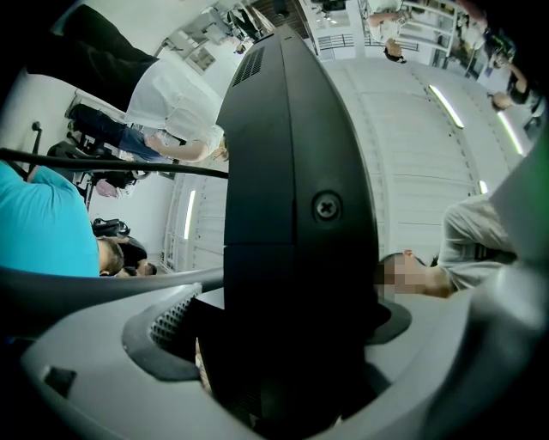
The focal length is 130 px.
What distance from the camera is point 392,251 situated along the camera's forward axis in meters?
1.311
